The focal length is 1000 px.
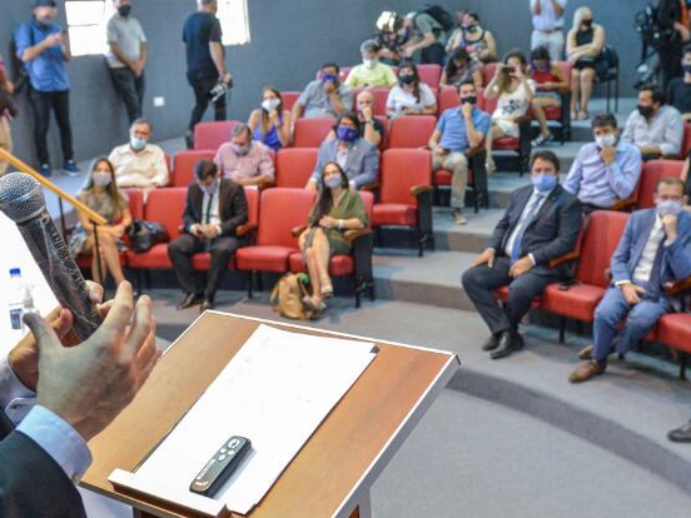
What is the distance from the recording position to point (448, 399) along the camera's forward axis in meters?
5.38

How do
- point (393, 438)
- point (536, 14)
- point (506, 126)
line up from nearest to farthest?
point (393, 438), point (506, 126), point (536, 14)

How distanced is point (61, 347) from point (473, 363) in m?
4.52

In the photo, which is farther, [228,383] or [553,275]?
[553,275]

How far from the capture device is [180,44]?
12428 mm

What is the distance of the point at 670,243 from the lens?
4993 millimetres

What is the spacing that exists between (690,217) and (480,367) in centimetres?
138

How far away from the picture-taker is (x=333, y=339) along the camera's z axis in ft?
5.10

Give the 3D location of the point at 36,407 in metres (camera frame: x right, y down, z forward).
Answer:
(-0.32, 0.15, 1.05)

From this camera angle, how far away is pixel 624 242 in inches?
204

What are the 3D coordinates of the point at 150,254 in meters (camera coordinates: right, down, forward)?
(-1.38, -0.03, 7.22)

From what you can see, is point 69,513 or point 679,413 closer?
point 69,513

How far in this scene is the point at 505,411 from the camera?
5204mm

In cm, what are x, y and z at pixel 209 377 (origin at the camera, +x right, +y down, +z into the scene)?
(-21, 19, 159)

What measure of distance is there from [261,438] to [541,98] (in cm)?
779

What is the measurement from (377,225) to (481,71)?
349cm

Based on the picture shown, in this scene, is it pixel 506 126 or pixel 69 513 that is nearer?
pixel 69 513

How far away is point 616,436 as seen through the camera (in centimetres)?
459

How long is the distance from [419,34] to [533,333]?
7.33m

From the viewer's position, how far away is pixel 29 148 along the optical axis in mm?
10143

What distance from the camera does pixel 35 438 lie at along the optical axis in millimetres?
1017

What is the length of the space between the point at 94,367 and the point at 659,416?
13.1ft

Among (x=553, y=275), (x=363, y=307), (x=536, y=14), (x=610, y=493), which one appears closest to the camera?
(x=610, y=493)
